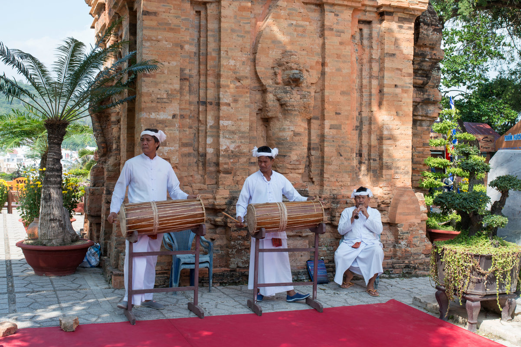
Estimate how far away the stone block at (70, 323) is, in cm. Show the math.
Opposite edges: (59, 323), (79, 323)
Physical span ≈ 19.1 cm
Span in the image = 79 − 59 = 20 px
Focal length ≈ 450 px
Distance = focal length × physical span / span in the image = 450 × 19.1 / 20 = 429.8 cm
